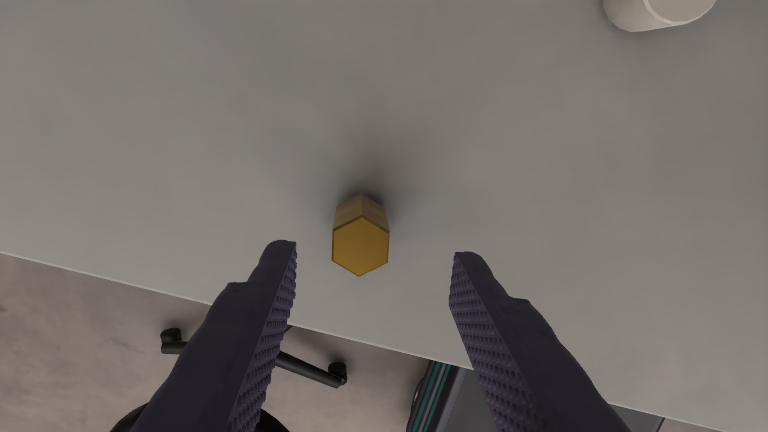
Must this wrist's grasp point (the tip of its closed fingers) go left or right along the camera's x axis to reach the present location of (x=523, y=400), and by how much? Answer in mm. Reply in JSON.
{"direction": "right", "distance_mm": 36}

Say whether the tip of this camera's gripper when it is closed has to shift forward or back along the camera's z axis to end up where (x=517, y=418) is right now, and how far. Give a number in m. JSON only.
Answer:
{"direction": "back", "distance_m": 0.085}

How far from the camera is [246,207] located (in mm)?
291

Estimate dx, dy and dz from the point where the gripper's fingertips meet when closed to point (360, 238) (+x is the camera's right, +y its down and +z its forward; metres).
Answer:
(-0.007, -0.013, 0.040)

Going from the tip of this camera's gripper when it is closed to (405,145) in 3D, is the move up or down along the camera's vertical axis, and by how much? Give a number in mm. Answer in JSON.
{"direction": "up", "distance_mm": 63}

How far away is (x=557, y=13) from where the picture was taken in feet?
0.894

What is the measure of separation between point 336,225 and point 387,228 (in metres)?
0.025

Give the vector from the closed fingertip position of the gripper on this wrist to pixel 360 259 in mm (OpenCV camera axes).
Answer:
(-8, -2, 43)

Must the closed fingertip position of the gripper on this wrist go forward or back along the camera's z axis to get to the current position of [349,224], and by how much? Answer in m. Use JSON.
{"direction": "forward", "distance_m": 0.038}

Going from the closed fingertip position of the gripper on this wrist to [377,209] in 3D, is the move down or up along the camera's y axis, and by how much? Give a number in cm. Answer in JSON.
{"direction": "up", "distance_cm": 2.7}

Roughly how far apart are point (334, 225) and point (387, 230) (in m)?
0.026

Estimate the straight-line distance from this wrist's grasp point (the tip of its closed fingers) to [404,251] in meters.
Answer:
0.097

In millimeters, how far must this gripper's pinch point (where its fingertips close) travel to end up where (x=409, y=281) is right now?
104

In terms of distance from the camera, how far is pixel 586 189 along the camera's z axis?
29.8 cm

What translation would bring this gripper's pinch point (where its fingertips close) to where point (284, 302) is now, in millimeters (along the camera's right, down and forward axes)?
(-29, 5, -38)

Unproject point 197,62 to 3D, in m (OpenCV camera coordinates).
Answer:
(-0.098, -0.081, 0.270)

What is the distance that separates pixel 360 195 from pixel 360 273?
5.3 centimetres

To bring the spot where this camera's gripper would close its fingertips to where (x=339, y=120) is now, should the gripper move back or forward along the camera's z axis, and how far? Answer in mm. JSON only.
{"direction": "forward", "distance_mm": 74}

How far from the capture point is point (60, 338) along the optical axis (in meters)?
1.269

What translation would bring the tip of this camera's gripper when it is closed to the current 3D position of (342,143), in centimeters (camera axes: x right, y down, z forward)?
(-1.9, -6.4, 7.8)
